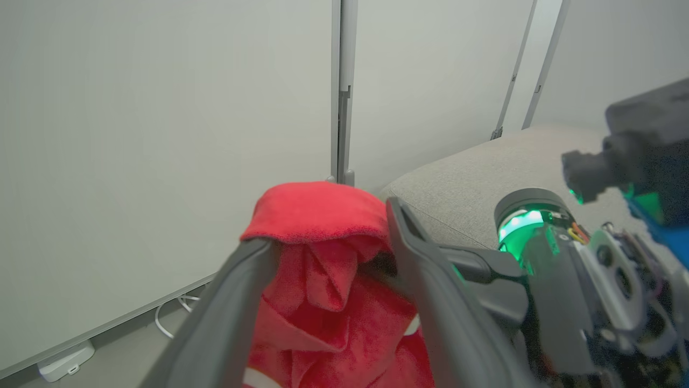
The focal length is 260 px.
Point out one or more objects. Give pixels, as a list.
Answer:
- clothing [317, 259]

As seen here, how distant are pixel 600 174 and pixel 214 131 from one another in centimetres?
59.6

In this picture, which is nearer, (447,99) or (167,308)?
(167,308)

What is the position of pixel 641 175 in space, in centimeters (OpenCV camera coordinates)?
(8.3, -0.3, 7.0)

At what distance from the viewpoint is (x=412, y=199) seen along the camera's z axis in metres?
0.53

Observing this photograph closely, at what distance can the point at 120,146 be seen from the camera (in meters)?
0.45

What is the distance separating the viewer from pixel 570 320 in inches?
3.72

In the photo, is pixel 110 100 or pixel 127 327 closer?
pixel 110 100

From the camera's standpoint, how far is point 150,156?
0.49m

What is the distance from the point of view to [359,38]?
68.0 centimetres

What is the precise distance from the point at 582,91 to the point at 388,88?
83.7cm

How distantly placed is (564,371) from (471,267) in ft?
0.15

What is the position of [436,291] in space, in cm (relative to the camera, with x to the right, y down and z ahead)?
(2.2, 2.5, 6.4)

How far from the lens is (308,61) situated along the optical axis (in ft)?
2.03

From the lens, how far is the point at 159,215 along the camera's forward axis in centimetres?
54.0

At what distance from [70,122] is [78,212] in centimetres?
16.1

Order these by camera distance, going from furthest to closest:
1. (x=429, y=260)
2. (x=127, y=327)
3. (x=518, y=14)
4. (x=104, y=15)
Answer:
(x=518, y=14)
(x=127, y=327)
(x=104, y=15)
(x=429, y=260)

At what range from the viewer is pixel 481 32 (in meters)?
1.00
